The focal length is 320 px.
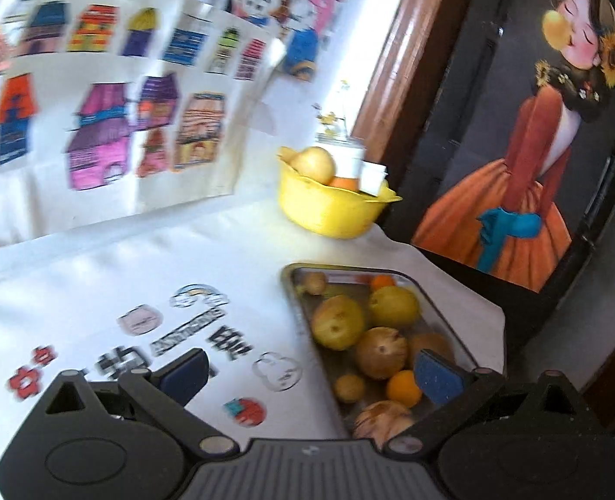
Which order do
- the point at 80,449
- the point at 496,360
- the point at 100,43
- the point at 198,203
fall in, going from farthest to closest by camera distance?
the point at 198,203 > the point at 496,360 > the point at 100,43 > the point at 80,449

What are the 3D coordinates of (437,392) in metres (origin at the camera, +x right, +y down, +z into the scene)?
(0.050, 0.054, 0.108)

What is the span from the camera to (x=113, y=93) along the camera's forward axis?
0.248 m

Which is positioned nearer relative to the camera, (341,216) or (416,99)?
(341,216)

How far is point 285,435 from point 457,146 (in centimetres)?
78.9

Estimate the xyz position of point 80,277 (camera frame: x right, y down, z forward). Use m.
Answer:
(-0.232, 0.023, 0.268)

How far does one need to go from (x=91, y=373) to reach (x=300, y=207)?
0.371 meters

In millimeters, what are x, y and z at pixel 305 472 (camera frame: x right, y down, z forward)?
(0, 40, 49)

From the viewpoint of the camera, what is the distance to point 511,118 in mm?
697

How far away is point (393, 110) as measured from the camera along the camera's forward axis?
55.2 centimetres

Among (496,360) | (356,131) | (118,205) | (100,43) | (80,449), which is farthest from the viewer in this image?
(356,131)

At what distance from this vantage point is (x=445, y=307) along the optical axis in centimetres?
45.8

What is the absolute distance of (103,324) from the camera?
9.27 inches

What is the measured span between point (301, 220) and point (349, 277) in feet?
0.437

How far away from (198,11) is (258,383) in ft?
1.248

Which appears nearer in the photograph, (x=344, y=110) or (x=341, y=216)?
(x=341, y=216)

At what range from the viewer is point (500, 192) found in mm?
799

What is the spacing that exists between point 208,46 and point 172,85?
0.066 m

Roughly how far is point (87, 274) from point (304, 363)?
239 millimetres

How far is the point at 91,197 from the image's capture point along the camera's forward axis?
11.08 inches

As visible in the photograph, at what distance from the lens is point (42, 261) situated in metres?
0.255

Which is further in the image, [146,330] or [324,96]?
[324,96]

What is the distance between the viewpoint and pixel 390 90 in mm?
534
